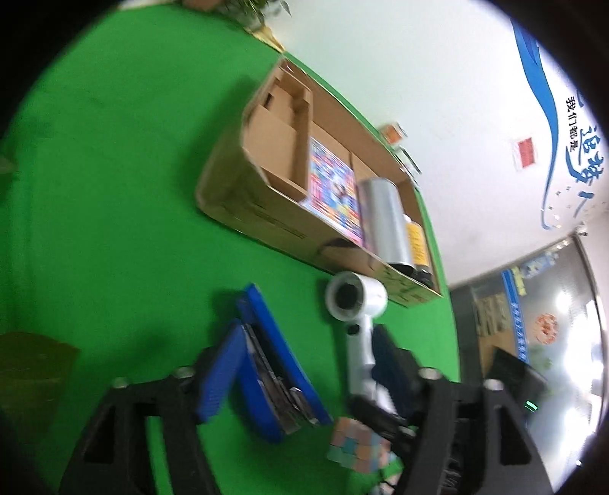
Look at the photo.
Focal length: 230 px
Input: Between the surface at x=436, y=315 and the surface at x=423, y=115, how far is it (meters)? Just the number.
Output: 0.905
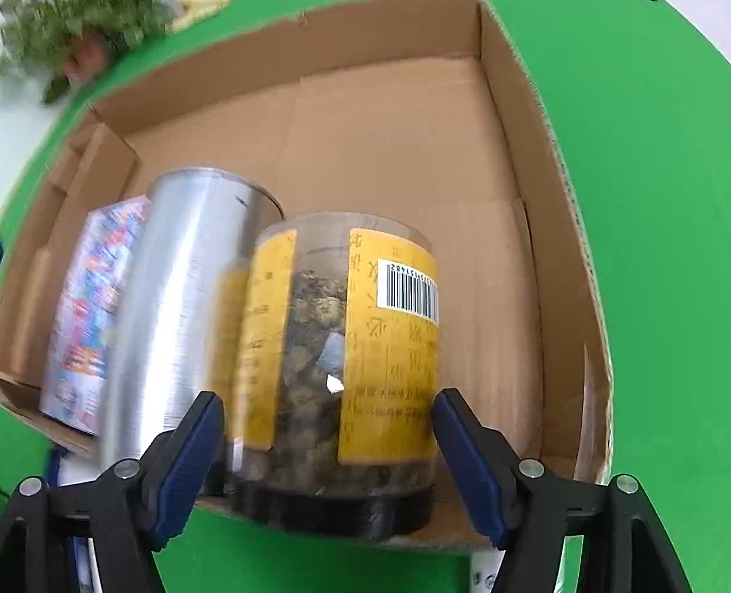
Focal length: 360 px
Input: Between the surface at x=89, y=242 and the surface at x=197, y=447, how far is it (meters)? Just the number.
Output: 0.290
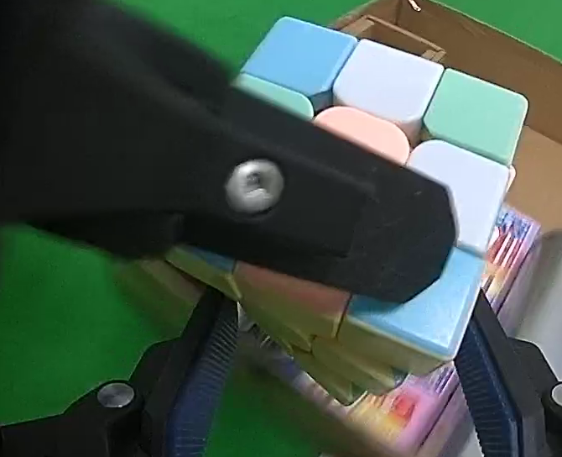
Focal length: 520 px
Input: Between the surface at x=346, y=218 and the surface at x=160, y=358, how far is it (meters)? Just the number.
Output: 0.051
